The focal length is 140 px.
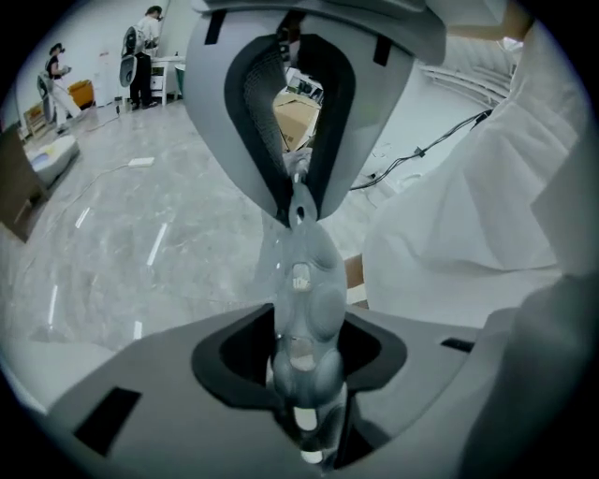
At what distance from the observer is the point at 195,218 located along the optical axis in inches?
31.27

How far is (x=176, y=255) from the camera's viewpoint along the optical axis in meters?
0.64

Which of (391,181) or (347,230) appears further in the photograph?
(391,181)

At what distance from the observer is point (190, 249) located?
2.283 ft

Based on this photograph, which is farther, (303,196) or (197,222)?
(197,222)

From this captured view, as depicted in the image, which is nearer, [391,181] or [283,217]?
[283,217]

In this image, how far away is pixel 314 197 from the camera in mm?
99

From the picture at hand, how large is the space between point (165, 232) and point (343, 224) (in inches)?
55.91

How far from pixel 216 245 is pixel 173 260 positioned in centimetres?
25.9

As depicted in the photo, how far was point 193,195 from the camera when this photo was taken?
0.87 meters

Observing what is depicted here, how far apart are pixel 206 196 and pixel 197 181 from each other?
189 millimetres

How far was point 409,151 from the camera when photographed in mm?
1820

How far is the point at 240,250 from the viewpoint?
822 millimetres

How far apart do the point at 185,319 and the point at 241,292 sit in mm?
314

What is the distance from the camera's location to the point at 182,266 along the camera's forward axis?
63.4 centimetres

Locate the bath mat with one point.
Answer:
(304, 281)

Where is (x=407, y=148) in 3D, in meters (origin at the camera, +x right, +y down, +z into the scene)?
(1.908, -1.539, 1.831)

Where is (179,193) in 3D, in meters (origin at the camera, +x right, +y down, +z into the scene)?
(-0.849, -0.319, 0.826)
